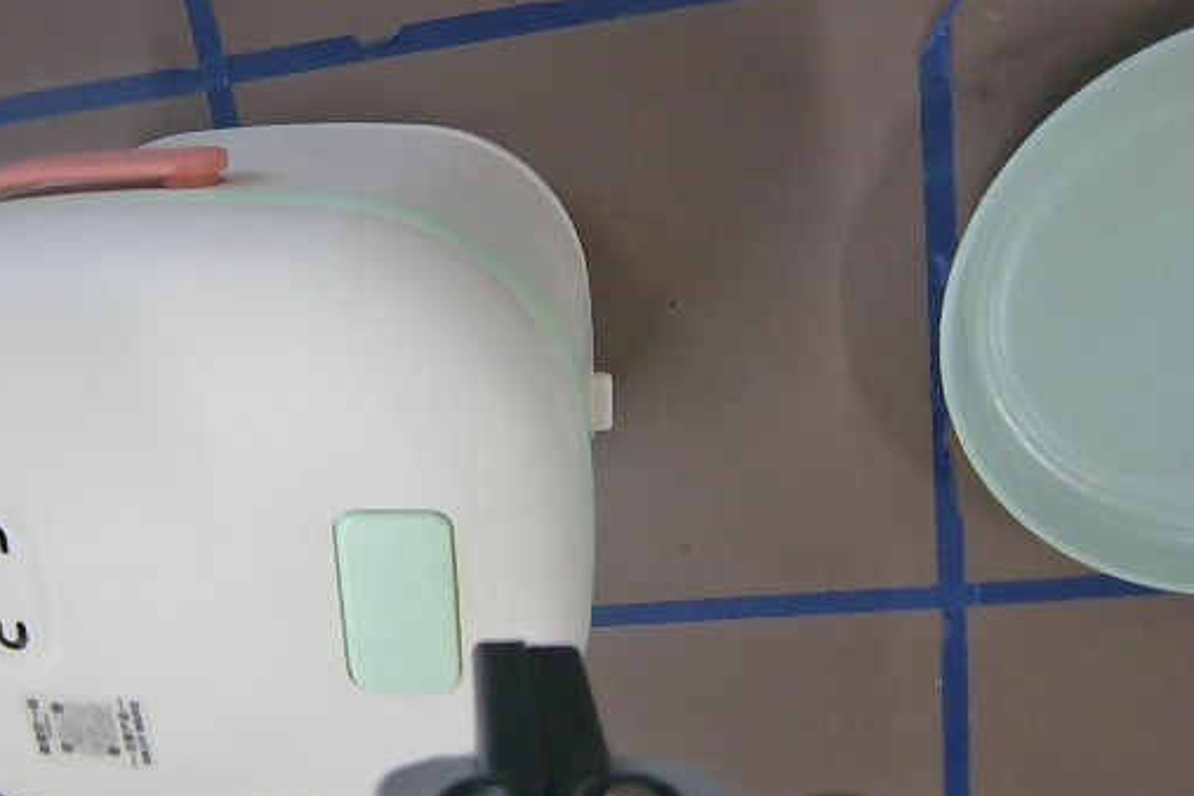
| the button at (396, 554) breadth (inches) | 1.0 |
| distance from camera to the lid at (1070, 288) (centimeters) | 36.2 |
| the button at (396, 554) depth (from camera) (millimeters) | 232 |
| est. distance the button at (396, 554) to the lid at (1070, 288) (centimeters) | 26.0 |
